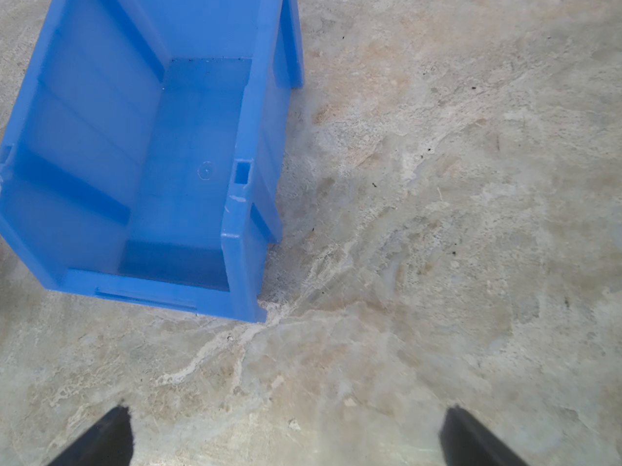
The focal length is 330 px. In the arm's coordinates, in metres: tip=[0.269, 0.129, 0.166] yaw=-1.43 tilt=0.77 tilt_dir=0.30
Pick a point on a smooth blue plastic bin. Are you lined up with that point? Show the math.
Smooth blue plastic bin: at (128, 198)
Where the gripper would land if lowered straight down: (317, 374)
Offset right in the image ≈ -0.160 m
Offset up in the image ≈ 0.134 m
Image right, in the arm's axes = (cos(yaw), sin(yaw)) = (cos(-1.43), sin(-1.43)) = (0.140, -0.990)
Image up, in the arm's axes = (-sin(yaw), cos(yaw)) = (0.990, 0.140)
Move = offset right × image right + offset up × image up = -0.160 × (0.140, -0.990) + 0.134 × (0.990, 0.140) = (0.110, 0.177) m
Goal = tip + move = (0.269, 0.129) + (0.110, 0.177) = (0.379, 0.306) m
Distance to move = √(0.110² + 0.177²) = 0.208 m
Lined up (within 0.02 m)? 0.208 ≥ 0.02, so no
